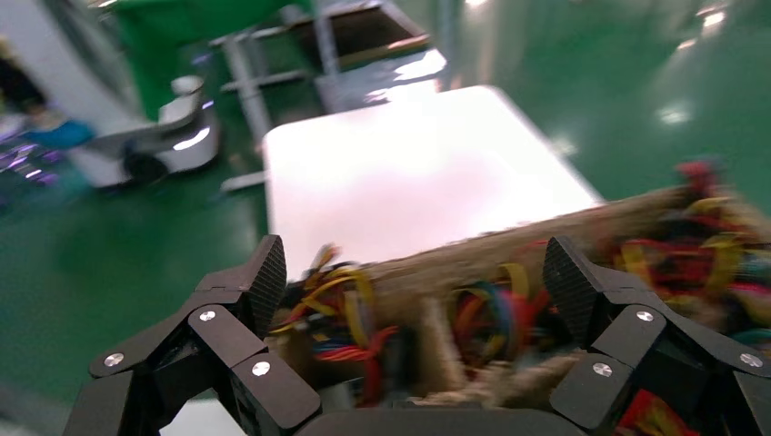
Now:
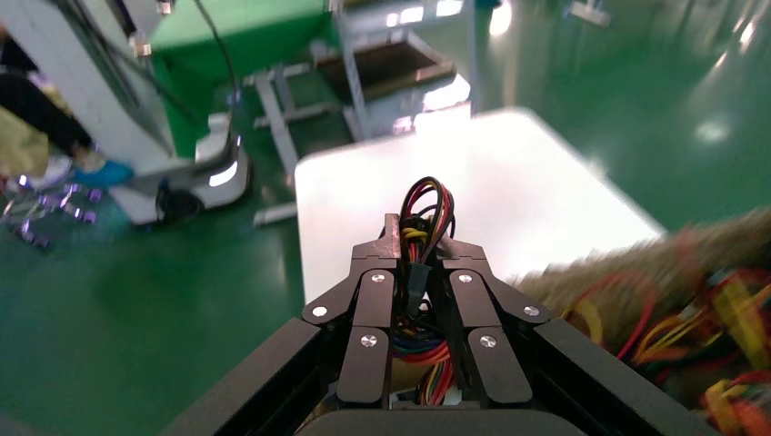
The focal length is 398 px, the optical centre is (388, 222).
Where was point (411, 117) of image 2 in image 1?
[384, 87]
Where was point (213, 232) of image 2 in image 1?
[180, 197]
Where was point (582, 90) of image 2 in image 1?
[553, 68]
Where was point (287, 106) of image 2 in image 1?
[259, 70]
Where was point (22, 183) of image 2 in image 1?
out of view
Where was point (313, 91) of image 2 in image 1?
[285, 56]
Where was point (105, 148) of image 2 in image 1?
[64, 106]
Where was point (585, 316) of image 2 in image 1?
[511, 276]
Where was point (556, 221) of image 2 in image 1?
[511, 194]
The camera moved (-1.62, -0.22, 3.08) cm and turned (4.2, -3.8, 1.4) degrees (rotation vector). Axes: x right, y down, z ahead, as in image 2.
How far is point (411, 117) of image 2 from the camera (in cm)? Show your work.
Same point in image 1: (384, 87)
Lens distortion: small
Corrected for the turn = (384, 87) rotated by (-4.2, 3.8, -1.4) degrees = (407, 118)
Disparity in x = 407 - 411 = -4 px, too small to triangulate
Estimated depth ≈ 169.4 cm
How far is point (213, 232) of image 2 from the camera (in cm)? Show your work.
Same point in image 1: (180, 197)
Lens distortion: small
Corrected for the turn = (180, 197) rotated by (-4.2, 3.8, -1.4) degrees = (213, 231)
Disparity in y = 231 - 232 = -1 px, too small to triangulate
Estimated depth ≈ 214.9 cm
